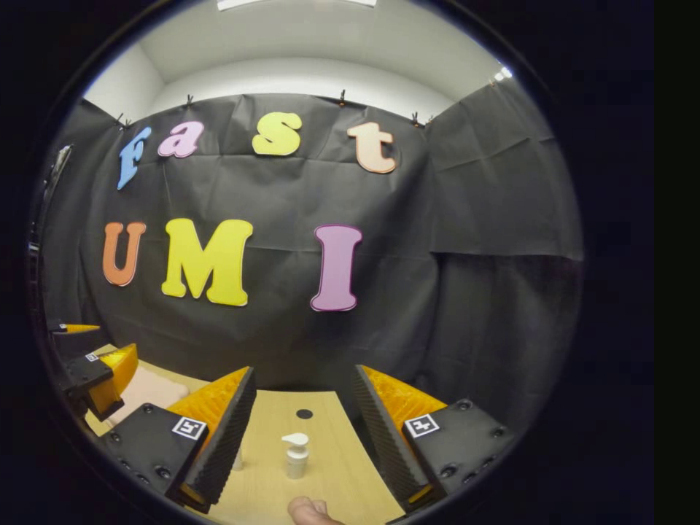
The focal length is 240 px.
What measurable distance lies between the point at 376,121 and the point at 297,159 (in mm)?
494

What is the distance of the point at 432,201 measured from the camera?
0.99 m

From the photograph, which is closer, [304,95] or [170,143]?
[170,143]

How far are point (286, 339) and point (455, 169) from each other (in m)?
1.06

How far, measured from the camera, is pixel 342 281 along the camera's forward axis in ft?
2.51

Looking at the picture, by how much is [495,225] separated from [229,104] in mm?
1280

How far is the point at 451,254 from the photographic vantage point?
3.116 ft

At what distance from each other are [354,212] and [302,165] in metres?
0.28

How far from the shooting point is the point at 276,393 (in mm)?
683

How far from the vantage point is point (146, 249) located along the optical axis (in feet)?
1.96

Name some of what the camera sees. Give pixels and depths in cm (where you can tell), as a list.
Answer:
- suitcase [147, 390]: 36.8 cm
- white pump bottle [297, 456]

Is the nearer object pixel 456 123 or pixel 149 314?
pixel 149 314

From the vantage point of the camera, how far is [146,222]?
0.60m

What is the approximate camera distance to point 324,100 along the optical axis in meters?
0.82

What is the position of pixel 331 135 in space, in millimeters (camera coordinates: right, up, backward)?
(-51, 608, -823)

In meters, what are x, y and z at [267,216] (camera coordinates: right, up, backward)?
(-0.271, 0.177, -0.713)

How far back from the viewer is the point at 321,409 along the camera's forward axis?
627 mm

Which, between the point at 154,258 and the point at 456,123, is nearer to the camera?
the point at 154,258
